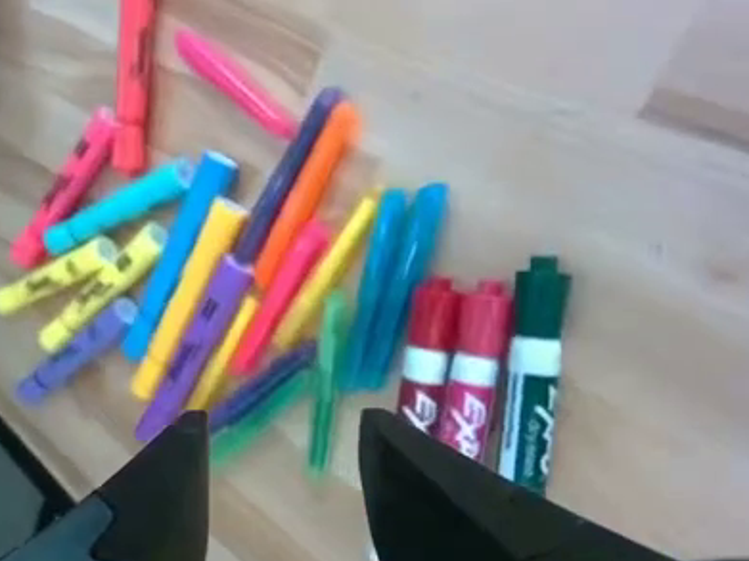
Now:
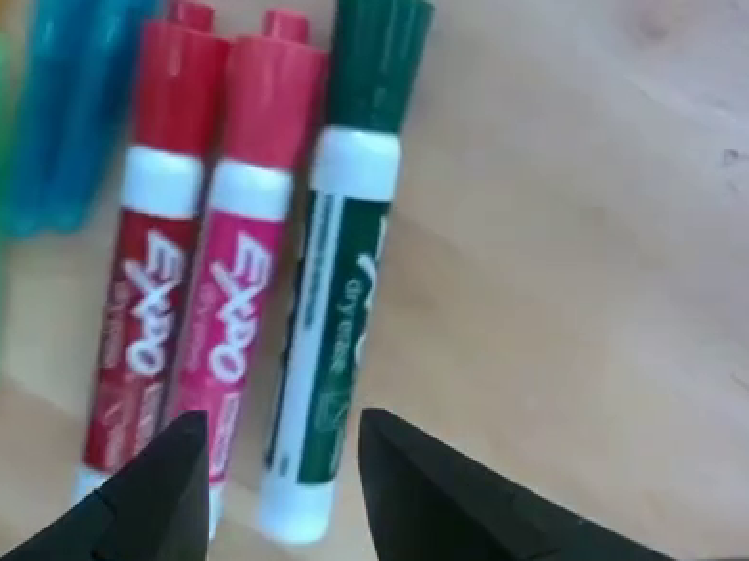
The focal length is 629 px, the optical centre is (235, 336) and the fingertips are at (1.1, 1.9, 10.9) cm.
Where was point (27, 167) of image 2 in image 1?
[354, 355]
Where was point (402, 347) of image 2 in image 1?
[577, 464]
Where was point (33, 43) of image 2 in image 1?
[361, 297]
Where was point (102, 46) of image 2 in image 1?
[396, 299]
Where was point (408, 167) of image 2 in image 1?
[568, 357]
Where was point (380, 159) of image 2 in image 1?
[547, 353]
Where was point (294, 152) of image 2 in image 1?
[497, 350]
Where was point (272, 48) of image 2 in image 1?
[483, 298]
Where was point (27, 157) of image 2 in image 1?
[354, 351]
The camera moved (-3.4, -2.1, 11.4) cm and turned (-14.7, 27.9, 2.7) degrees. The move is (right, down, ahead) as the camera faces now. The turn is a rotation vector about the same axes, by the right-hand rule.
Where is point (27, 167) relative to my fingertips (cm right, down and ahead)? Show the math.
Same point in image 1: (354, 355)
Lens distortion: small, but the point shifts too little to triangulate reliably
Depth by eye ≈ 14.0 cm
Right of the camera = (x - centre x) * depth / focal length = (27 - 235) * 14.0 / 629 = -4.6 cm
Down from the camera = (y - centre y) * depth / focal length = (167 - 336) * 14.0 / 629 = -3.8 cm
From the fingertips = (right, down, depth) - fingertips = (-4.6, -3.8, 14.0) - (1.1, 1.9, 10.9) = (-5.7, -5.7, 3.1) cm
If I closed now, would that point be between the fingertips? no
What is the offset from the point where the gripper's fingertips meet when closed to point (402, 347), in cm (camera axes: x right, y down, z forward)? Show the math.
Same point in image 1: (577, 464)
Lens distortion: small
Corrected for the turn = (577, 464) rotated by (14.7, -27.9, -2.7) degrees = (240, 285)
Parallax in x = 240 - 402 = -162 px
Pixels from centre = 240 - 235 = 5 px
Depth = (focal length * move right - pixels from centre * move ahead) / parallax = (629 * (-3.4) - 5 * 11.4) / (-162) = (-2138.6 - 57) / (-162) = -2195.6 / (-162) = 13.6 cm
Right of the camera = (x - centre x) * depth / focal length = (402 - 235) * 13.6 / 629 = 3.6 cm
Down from the camera = (y - centre y) * depth / focal length = (347 - 336) * 13.6 / 629 = 0.2 cm
From the fingertips = (right, down, depth) - fingertips = (3.6, 0.2, 13.6) - (1.1, 1.9, 10.9) = (2.5, -1.7, 2.7) cm
If I closed now, would that point be between the fingertips? no
